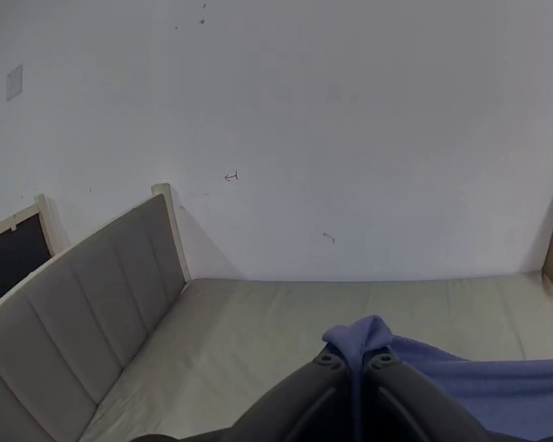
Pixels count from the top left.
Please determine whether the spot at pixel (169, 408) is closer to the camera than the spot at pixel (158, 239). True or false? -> True.
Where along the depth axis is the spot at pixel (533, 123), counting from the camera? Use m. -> 0.676
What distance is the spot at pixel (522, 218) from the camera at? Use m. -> 0.803
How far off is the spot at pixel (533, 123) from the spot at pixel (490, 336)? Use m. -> 0.745
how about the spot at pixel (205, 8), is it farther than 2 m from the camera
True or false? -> False.
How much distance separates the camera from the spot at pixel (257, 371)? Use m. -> 0.681
